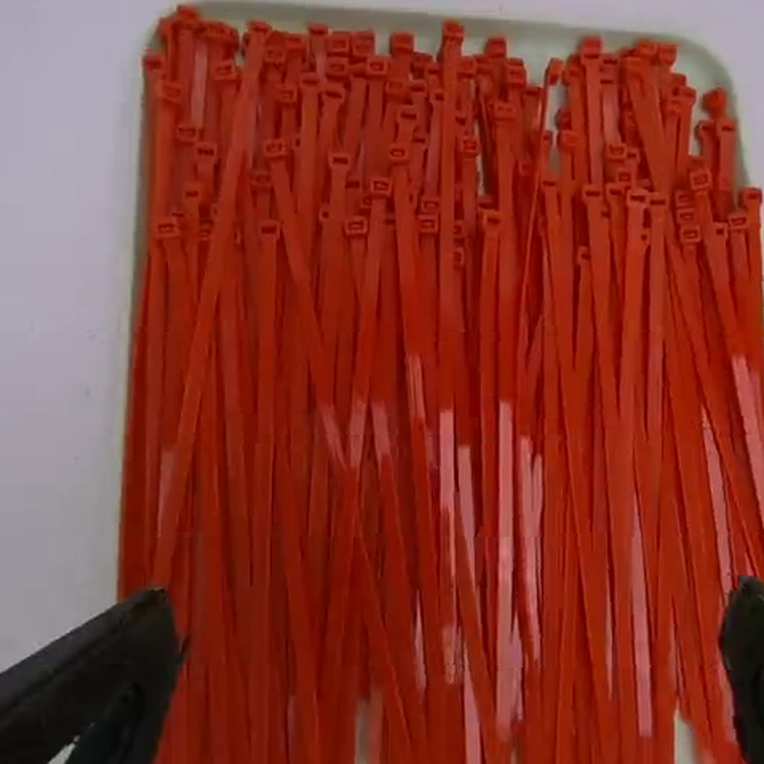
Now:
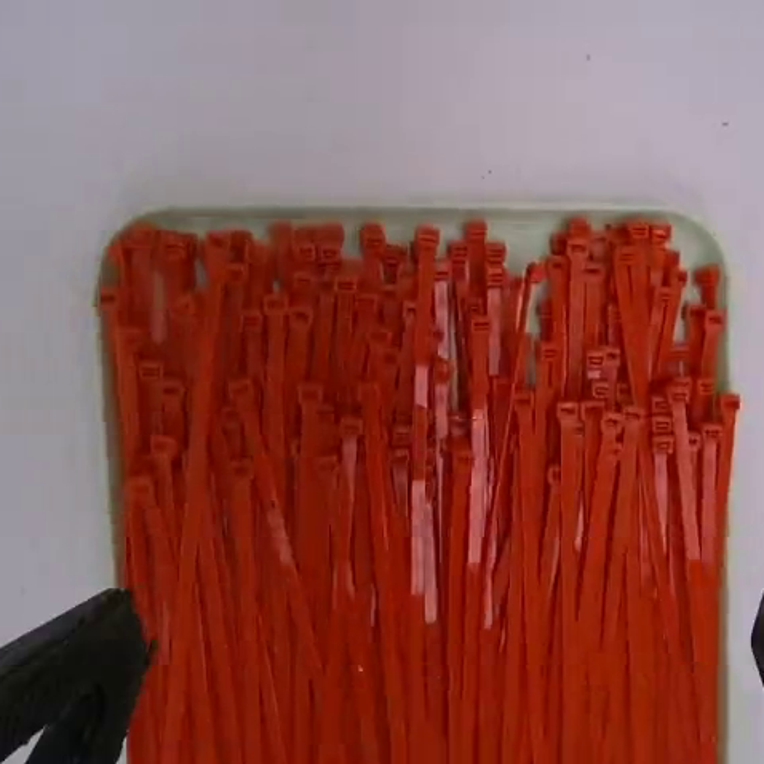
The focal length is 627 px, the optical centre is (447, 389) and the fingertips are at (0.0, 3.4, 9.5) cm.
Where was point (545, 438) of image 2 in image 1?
[572, 225]
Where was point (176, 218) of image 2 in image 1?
[222, 8]
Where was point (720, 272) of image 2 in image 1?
[727, 92]
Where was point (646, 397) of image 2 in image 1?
[668, 192]
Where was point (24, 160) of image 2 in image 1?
out of view
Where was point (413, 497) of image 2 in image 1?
[441, 261]
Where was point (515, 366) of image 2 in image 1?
[538, 159]
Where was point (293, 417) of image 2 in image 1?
[322, 184]
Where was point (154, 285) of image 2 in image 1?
[197, 57]
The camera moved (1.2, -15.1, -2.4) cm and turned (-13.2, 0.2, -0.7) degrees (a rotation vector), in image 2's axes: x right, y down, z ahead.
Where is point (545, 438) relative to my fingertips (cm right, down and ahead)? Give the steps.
In image 1: (572, 225)
Lens distortion: small
Without the rotation = (572, 225) rotated by (13.2, -0.2, 0.7) degrees = (584, 60)
Disparity in y = 60 - 438 = -378 px
Pixels from centre = 60 - 389 = -329 px
Depth = (focal length * move down - pixels from centre * move ahead) / disparity = (627 * (-15.1) - (-329) * (-2.4)) / (-378) = (-9467.7 - 789.6) / (-378) = -10257.3 / (-378) = 27.1 cm
Right of the camera = (x - centre x) * depth / focal length = (545 - 447) * 27.1 / 627 = 4.2 cm
Down from the camera = (y - centre y) * depth / focal length = (438 - 389) * 27.1 / 627 = 2.1 cm
Offset = (right, down, depth) - fingertips = (4.2, 2.1, 27.1) - (0.0, 3.4, 9.5) = (4.2, -1.3, 17.6) cm
Between the fingers? no
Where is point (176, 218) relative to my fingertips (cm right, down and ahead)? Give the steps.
In image 1: (222, 8)
Lens distortion: small
Without the rotation = (222, 8) rotated by (13.2, -0.2, 0.7) degrees = (181, -231)
Disparity in y = -231 - 218 = -449 px
Pixels from centre = -231 - 389 = -620 px
Depth = (focal length * move down - pixels from centre * move ahead) / disparity = (627 * (-15.1) - (-620) * (-2.4)) / (-449) = (-9467.7 - 1488) / (-449) = -10955.7 / (-449) = 24.4 cm
Right of the camera ~ -10.7 cm
Down from the camera ~ -6.8 cm
Offset = (right, down, depth) - fingertips = (-10.7, -6.8, 24.4) - (0.0, 3.4, 9.5) = (-10.7, -10.2, 14.9) cm
Between the fingers? no
